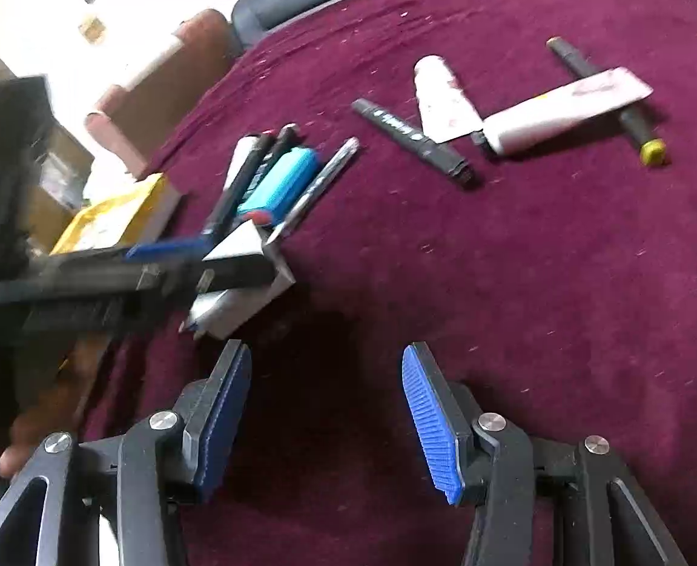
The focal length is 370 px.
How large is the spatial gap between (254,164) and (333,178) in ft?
0.250

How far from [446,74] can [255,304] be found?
0.686 ft

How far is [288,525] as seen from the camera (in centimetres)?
13.1

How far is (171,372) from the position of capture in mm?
218

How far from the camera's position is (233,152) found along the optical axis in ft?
1.237

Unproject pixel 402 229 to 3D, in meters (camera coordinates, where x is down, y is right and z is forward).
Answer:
(-0.028, 0.029, 0.195)

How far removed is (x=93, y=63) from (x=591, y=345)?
310.4 cm

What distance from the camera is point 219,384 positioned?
9.2 cm

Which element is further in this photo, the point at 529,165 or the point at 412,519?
the point at 529,165

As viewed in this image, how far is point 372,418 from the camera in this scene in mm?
145

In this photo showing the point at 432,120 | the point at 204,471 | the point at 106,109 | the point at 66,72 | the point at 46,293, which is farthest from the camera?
the point at 66,72

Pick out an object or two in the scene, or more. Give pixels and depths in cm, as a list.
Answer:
- charger (239, 302): 18.8 cm

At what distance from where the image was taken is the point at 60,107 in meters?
2.330

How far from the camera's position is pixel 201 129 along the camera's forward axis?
500mm

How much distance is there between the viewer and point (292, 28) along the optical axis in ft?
2.129

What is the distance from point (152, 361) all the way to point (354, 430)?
0.545 ft

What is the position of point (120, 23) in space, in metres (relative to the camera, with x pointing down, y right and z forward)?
(-1.649, -1.442, 1.612)

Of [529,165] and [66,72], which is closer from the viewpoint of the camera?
[529,165]
